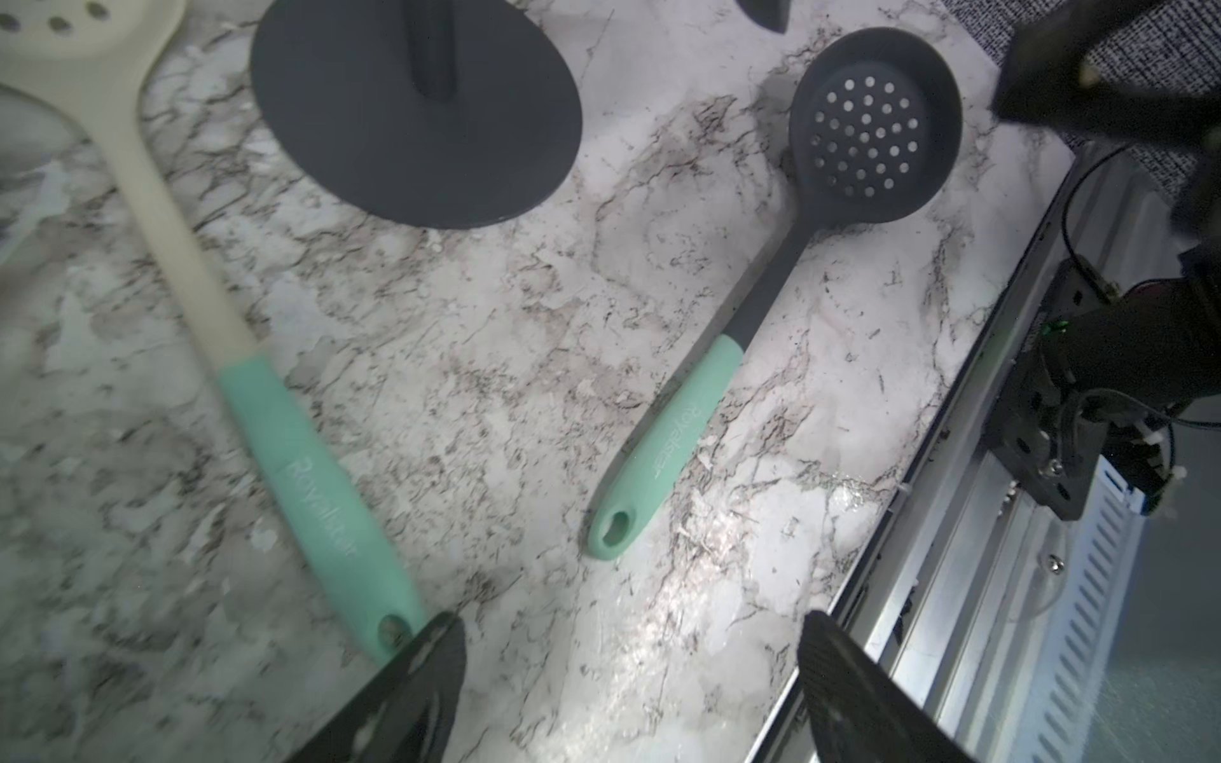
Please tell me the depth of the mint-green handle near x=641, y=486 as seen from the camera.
Depth: 6.7 in.
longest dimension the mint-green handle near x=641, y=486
My estimate is 4.2 in.
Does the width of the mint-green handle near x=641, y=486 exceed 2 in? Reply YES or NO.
NO
